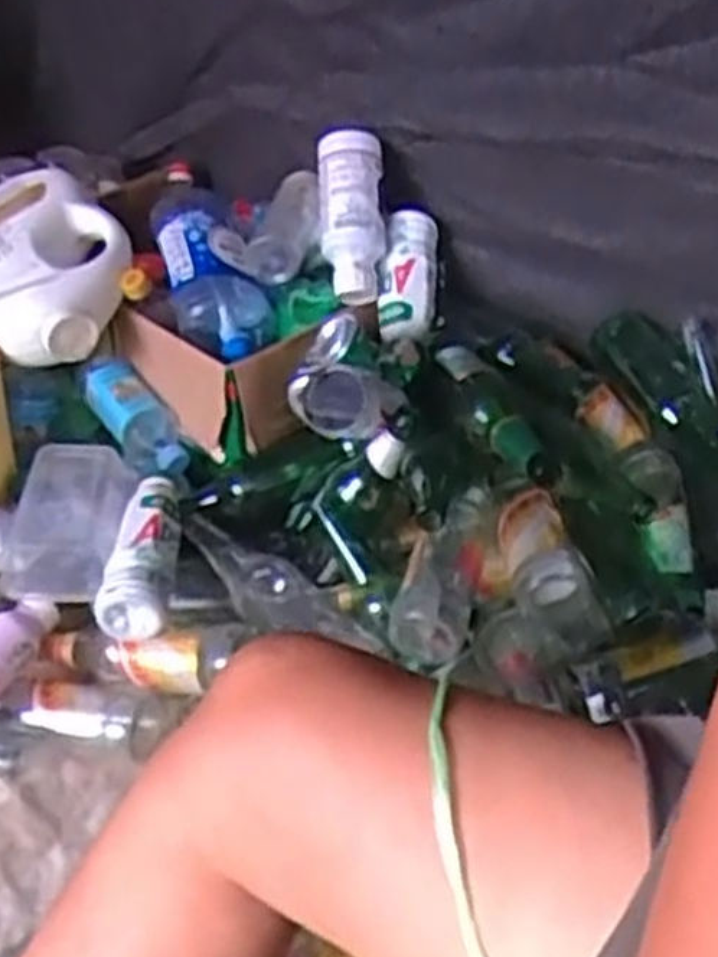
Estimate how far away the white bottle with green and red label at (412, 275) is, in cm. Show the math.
Edges: (415, 209), (402, 340)
True span ≈ 14.5 cm
Span in the image = sqrt((415 - 402)^2 + (340 - 209)^2) = 132 px
Focal length ≈ 1110 px
Distance = focal length * true span / span in the image = 1110 * 14.5 / 132 = 121.9 cm
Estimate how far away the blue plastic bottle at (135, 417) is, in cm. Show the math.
Edges: (95, 359), (180, 478)
True span ≈ 16.2 cm
Span in the image = sqrt((180 - 95)^2 + (478 - 359)^2) = 146 px
Distance = focal length * true span / span in the image = 1110 * 16.2 / 146 = 123.2 cm
